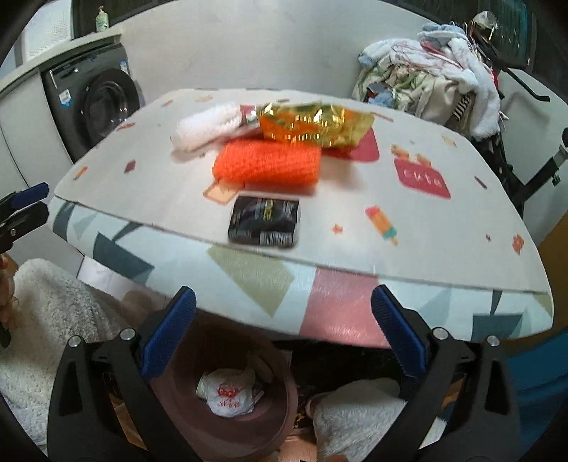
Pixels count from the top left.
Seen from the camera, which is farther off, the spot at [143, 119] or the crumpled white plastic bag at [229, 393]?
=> The spot at [143, 119].
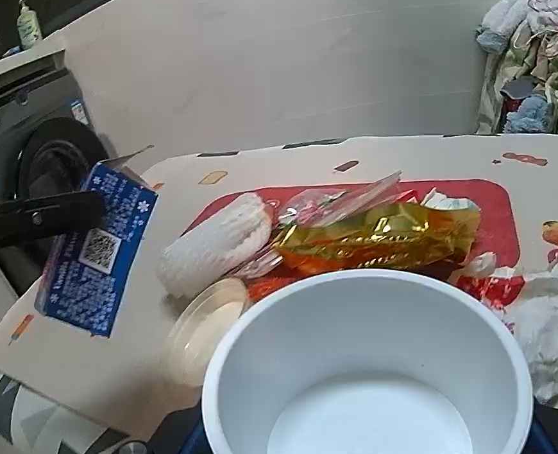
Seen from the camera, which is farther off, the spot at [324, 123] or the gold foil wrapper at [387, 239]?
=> The spot at [324, 123].
